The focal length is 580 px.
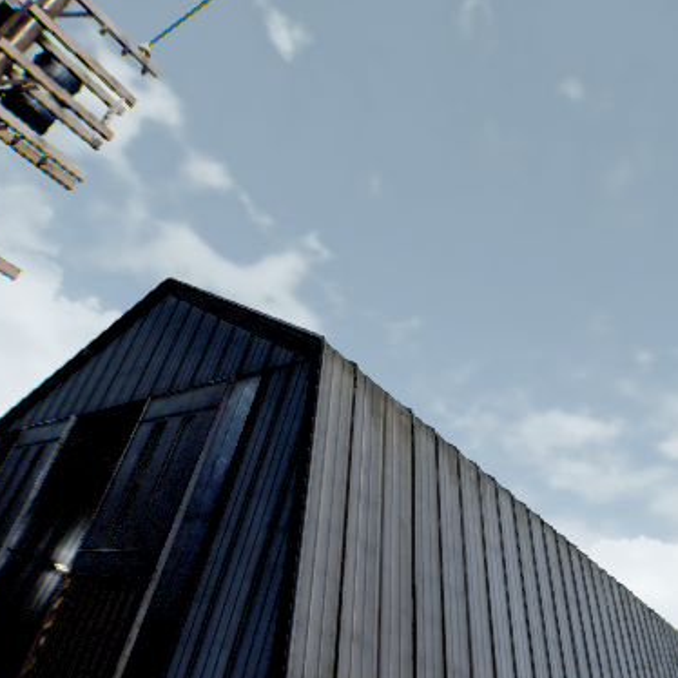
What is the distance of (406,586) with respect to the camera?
1472cm

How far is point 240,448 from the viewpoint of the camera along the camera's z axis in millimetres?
16137

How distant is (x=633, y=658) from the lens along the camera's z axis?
1062 inches

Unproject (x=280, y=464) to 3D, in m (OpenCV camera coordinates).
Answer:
(-1.44, 3.26, 14.90)

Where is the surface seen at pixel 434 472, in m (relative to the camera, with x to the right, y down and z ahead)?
(3.10, 4.34, 18.22)

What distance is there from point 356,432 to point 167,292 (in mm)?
14105

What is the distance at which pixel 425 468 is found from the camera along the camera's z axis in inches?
703

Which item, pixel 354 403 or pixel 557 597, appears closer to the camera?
pixel 354 403

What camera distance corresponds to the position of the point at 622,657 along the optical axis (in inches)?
1017

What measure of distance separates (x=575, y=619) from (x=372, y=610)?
14436 mm

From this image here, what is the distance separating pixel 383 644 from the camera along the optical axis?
1314cm

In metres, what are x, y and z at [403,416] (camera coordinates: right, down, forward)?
(2.08, 2.48, 18.06)

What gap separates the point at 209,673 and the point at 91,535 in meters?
8.02

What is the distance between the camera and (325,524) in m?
13.3

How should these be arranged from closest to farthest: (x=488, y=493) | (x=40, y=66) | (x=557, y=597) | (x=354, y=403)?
1. (x=40, y=66)
2. (x=354, y=403)
3. (x=488, y=493)
4. (x=557, y=597)

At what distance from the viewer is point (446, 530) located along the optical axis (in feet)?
57.1

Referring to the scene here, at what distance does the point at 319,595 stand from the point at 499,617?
875 cm

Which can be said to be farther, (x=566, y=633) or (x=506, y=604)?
(x=566, y=633)

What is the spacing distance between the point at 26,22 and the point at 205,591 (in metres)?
11.9

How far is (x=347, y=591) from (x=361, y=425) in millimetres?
4580

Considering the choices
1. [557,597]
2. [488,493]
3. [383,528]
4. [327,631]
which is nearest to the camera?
[327,631]

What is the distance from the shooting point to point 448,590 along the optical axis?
16188mm

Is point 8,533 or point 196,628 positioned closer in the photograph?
point 196,628
